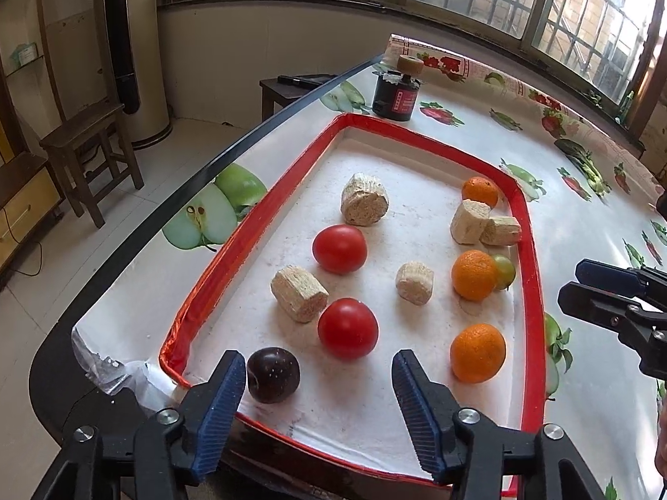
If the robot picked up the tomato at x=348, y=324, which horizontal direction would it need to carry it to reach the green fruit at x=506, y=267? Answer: Right.
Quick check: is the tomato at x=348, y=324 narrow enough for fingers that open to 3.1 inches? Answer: Yes.
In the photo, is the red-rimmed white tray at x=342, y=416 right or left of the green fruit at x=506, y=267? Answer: Left.
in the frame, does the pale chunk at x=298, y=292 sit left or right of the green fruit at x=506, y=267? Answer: Left.
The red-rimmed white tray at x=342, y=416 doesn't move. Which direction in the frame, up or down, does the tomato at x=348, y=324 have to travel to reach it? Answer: Down.
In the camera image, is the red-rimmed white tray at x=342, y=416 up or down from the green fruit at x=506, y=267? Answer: Down.
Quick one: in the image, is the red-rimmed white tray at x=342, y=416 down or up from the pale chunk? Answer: Down.
